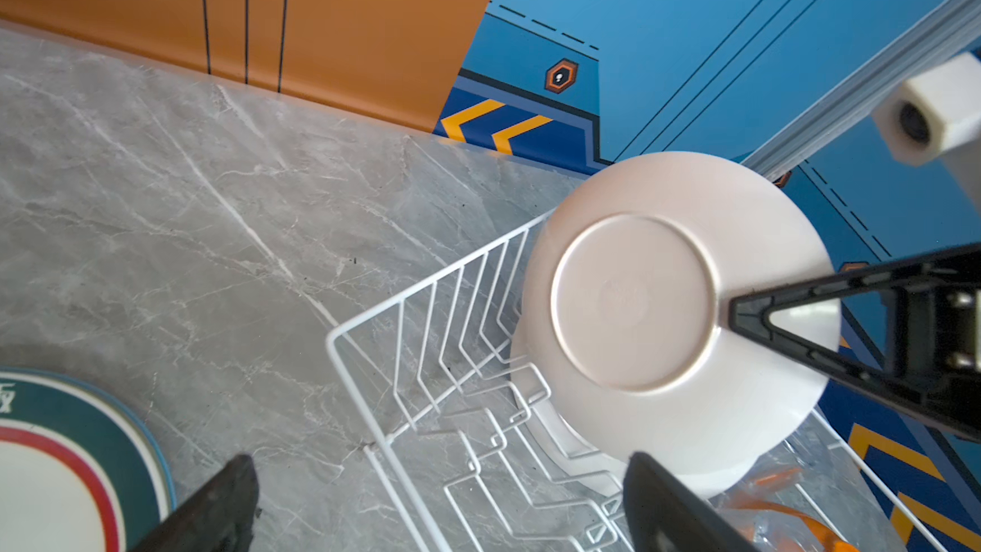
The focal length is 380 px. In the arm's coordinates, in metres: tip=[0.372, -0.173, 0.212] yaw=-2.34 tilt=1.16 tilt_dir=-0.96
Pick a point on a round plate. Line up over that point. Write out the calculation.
Round plate: pixel (43, 471)
Spot straight below the gripper: (311, 537)
Gap right in the image ≈ -0.140 m
Gap up in the image ≈ 0.021 m
Image right, in the arm's axes = (cos(yaw), sin(yaw)) = (cos(-2.34), sin(-2.34)) = (-0.696, -0.718)
Image up, in the arm's axes = (-sin(yaw), cos(yaw)) = (0.718, -0.696)
Move = gap right × image right + gap up × image up = -0.140 × (-0.696, -0.718) + 0.021 × (0.718, -0.696) = (0.113, 0.086) m
New position = tip + move = (0.372, -0.173) + (0.113, 0.086) = (0.485, -0.087) m
Distance to move = √(0.113² + 0.086²) = 0.142 m
Lined up to begin with (within 0.02 m)? 0.142 ≥ 0.02, so no
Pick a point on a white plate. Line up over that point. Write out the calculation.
White plate: pixel (676, 232)
Spot straight below the gripper: (311, 537)
Gap right in the image ≈ 0.143 m
Gap up in the image ≈ 0.125 m
Image right, in the arm's axes = (cos(yaw), sin(yaw)) = (cos(-2.34), sin(-2.34)) = (-0.696, -0.718)
Image up, in the arm's axes = (-sin(yaw), cos(yaw)) = (0.718, -0.696)
Move = gap right × image right + gap up × image up = 0.143 × (-0.696, -0.718) + 0.125 × (0.718, -0.696) = (-0.010, -0.190) m
New position = tip + move = (0.372, -0.173) + (-0.010, -0.190) = (0.362, -0.363) m
Distance to move = √((-0.010)² + (-0.190)²) = 0.190 m
Lined up to begin with (within 0.02 m)? 0.190 ≥ 0.02, so no
